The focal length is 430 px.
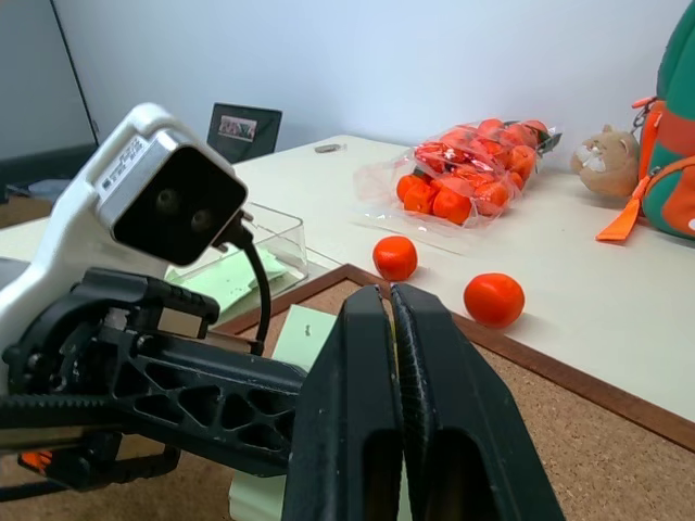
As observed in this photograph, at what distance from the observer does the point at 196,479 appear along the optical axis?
0.673 ft

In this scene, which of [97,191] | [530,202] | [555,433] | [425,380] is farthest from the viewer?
[530,202]

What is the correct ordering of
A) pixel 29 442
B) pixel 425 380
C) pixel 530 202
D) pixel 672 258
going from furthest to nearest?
1. pixel 530 202
2. pixel 672 258
3. pixel 29 442
4. pixel 425 380

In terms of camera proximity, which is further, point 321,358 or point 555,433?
point 555,433

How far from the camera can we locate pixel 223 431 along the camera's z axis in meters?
0.097

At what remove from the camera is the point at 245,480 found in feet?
0.361

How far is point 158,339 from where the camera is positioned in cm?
11.7

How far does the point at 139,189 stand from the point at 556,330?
28.5cm

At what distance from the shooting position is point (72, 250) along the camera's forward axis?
0.128m

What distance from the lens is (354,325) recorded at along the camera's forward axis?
76mm

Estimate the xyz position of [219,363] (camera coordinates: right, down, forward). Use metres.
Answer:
(-0.031, 0.026, 0.108)

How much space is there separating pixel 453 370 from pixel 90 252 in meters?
0.119

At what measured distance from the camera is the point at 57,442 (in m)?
0.105

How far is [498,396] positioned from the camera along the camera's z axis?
0.064 m

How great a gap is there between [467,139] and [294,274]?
29.9cm

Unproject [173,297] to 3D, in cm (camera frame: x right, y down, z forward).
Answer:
(-5.3, 1.2, 13.3)

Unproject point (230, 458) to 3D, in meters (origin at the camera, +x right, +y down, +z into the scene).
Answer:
(-0.026, 0.046, 0.098)

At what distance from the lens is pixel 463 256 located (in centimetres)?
41.3

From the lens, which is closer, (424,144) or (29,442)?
(29,442)

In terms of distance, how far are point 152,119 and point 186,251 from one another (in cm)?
4.5

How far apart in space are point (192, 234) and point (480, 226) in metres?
0.376

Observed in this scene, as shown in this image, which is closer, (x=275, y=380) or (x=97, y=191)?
(x=275, y=380)

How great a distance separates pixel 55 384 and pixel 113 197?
5.7 centimetres
